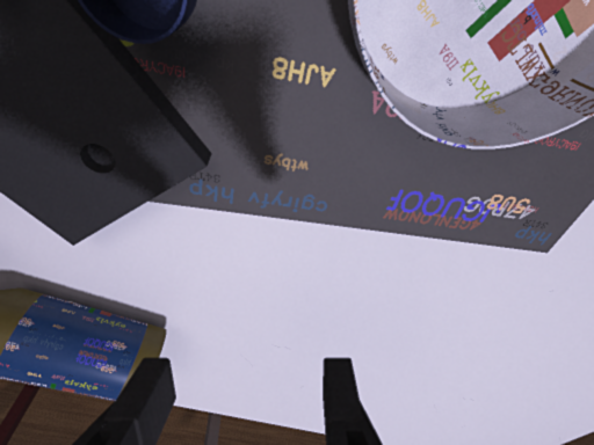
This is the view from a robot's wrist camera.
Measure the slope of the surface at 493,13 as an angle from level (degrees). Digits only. 0
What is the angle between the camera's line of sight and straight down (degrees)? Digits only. 37
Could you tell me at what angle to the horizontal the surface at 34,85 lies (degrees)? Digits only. 0
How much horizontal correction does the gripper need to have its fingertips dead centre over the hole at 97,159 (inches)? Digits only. 3
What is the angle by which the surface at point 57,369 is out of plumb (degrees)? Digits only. 61
